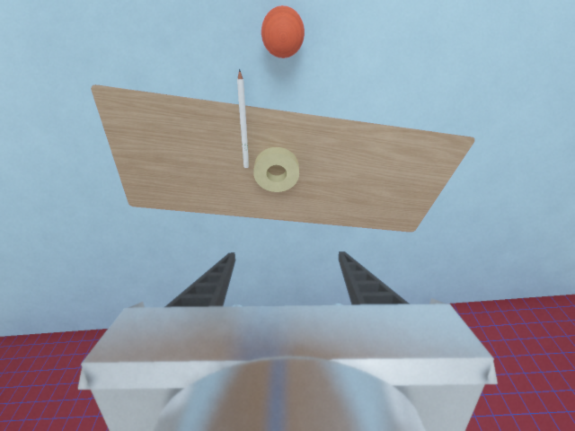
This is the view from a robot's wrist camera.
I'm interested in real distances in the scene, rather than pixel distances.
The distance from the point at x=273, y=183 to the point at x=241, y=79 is 15.6 cm.
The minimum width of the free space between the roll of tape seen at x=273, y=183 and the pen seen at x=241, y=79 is 0.8 cm.
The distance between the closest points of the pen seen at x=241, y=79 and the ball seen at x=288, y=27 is 4.5 cm.
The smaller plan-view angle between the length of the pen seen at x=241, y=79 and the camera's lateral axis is 88°.
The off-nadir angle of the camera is 42°.
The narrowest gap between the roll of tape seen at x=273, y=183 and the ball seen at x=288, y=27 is 12.5 cm.
